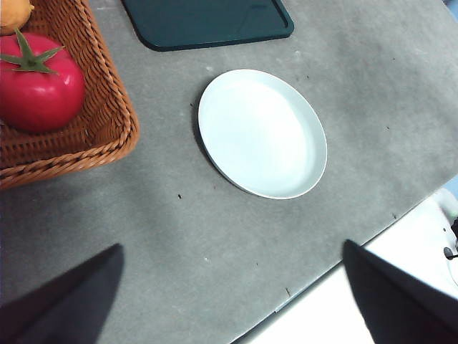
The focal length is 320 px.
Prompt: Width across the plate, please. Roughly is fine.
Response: Somewhere near 19cm.

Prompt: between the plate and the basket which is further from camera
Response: The plate sits farther back.

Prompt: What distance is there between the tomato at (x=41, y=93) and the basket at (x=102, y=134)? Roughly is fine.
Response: Somewhere around 7cm.

